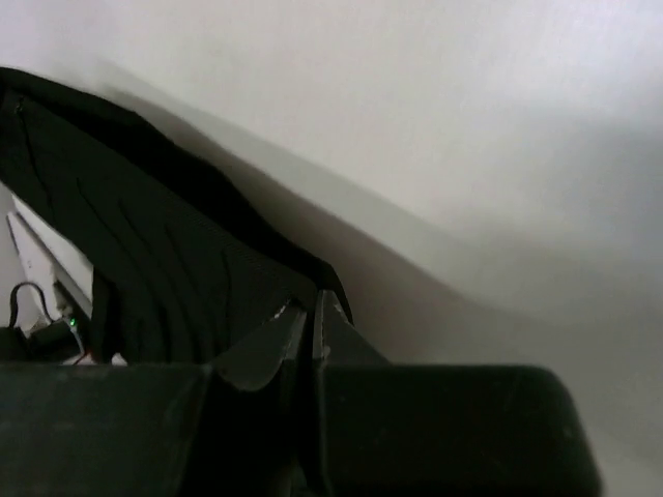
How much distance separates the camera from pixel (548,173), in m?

0.125 meters.

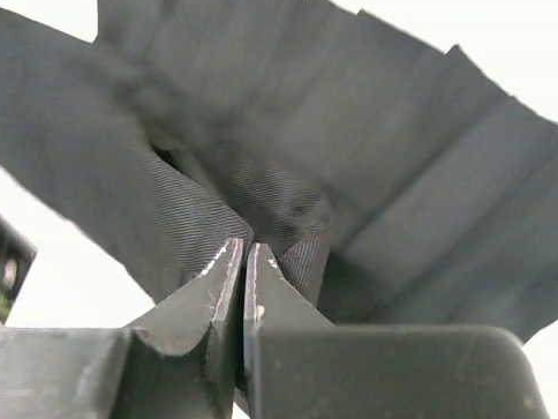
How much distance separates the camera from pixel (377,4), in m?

0.342 meters.

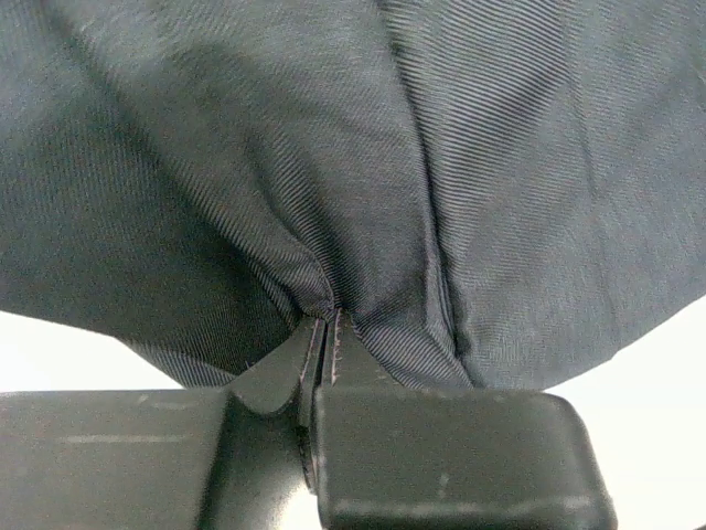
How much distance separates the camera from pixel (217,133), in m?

0.114 meters.

